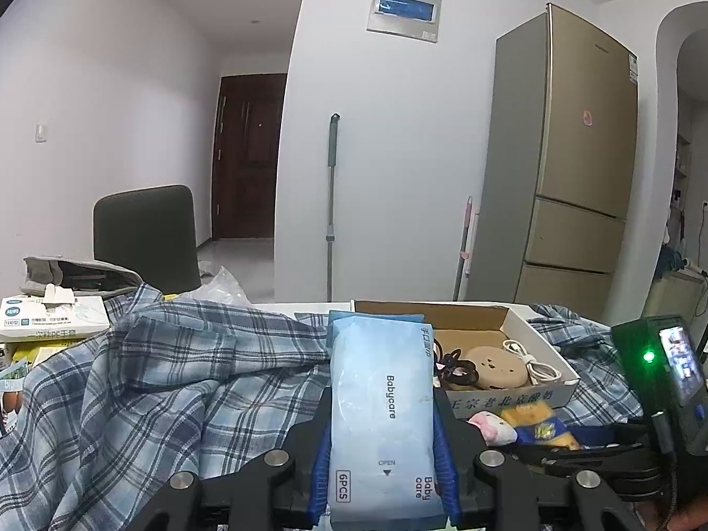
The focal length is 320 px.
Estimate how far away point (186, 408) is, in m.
0.22
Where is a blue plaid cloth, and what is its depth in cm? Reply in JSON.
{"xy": [193, 386], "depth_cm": 25.5}
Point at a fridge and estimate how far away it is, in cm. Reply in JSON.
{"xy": [562, 136], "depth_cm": 89.8}
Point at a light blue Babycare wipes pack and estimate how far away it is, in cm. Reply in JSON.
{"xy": [380, 367], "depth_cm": 10.9}
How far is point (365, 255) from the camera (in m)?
1.48
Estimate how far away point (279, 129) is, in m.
3.31
